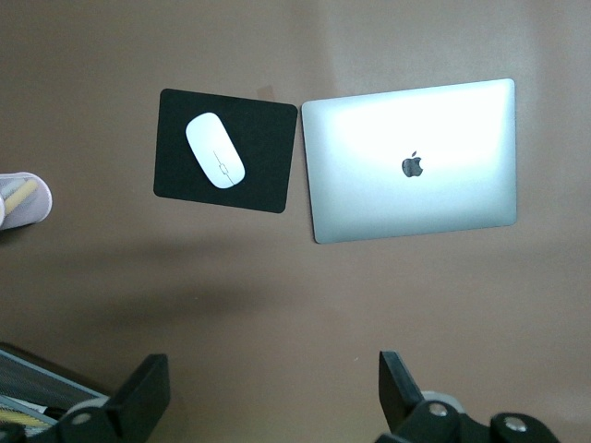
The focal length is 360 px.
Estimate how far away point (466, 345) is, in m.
0.57
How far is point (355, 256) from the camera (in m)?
0.56
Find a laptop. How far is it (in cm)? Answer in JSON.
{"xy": [413, 161], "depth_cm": 52.4}
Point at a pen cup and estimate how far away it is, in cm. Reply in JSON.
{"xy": [25, 196], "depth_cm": 51.5}
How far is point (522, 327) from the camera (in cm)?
56.4
